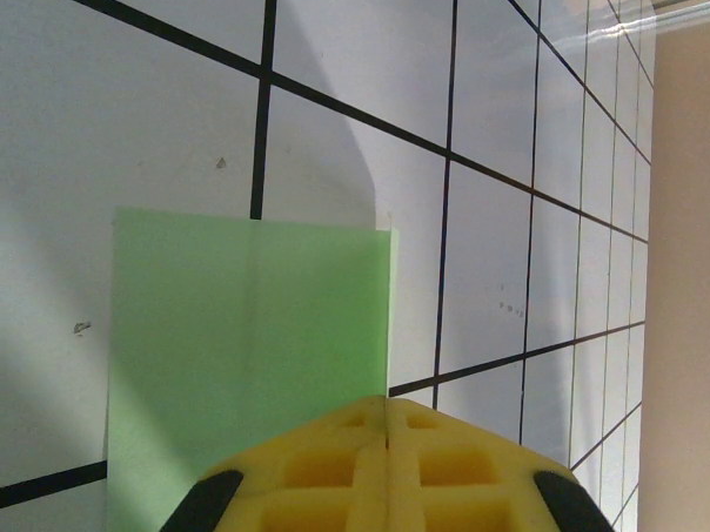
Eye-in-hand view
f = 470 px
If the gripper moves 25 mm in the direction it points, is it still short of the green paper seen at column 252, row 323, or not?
Yes.
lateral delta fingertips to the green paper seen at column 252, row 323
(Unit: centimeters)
4 cm left.
